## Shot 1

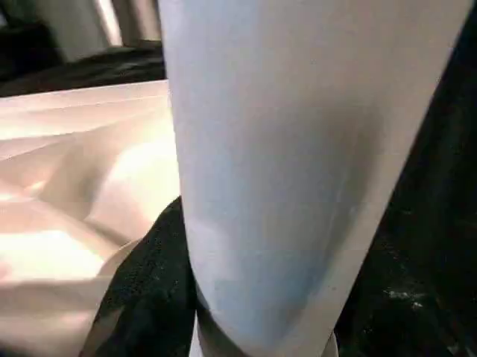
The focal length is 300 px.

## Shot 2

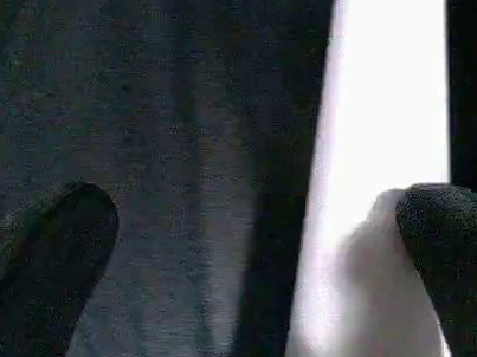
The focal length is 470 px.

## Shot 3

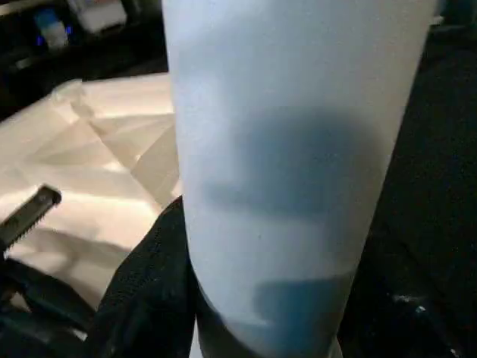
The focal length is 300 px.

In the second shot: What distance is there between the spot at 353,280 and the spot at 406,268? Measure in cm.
1.2 centimetres.
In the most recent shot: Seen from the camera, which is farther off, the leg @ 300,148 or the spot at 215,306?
The spot at 215,306.
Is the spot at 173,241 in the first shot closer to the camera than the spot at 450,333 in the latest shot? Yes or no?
No.
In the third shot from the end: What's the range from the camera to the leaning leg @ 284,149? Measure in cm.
4.7 centimetres.
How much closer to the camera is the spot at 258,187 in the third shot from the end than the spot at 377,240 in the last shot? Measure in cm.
2.2 centimetres.
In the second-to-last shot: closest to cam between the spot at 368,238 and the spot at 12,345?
The spot at 12,345.
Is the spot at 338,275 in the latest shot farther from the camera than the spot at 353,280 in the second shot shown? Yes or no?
No.
